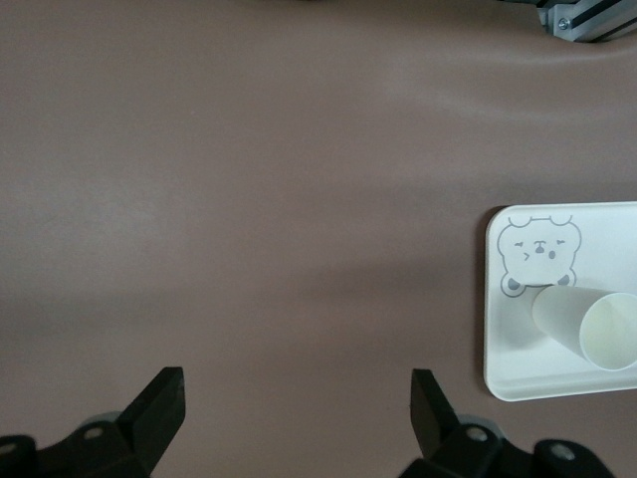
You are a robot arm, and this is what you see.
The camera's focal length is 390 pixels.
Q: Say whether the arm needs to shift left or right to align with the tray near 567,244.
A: right
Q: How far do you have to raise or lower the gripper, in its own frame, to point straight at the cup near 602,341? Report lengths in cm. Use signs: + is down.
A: 5.4
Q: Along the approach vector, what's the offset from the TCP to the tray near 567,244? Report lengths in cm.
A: 27.5
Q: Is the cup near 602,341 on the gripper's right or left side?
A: right
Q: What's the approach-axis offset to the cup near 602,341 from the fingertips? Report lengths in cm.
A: 21.4
